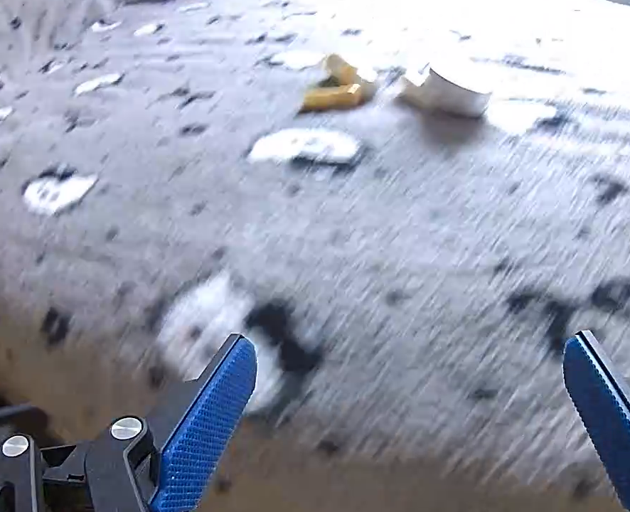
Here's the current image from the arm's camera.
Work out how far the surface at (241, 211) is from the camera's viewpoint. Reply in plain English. Somewhere near 29 centimetres.
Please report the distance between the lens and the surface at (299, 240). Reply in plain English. Somewhere near 27 centimetres.
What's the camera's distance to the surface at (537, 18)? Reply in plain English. It's 65 centimetres away.
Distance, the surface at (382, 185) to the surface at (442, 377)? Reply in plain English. Just about 16 centimetres.
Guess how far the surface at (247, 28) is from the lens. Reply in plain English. 70 centimetres, roughly.
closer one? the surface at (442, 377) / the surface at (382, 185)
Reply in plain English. The surface at (442, 377) is closer to the camera.
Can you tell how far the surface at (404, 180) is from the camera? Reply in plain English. 31 centimetres.
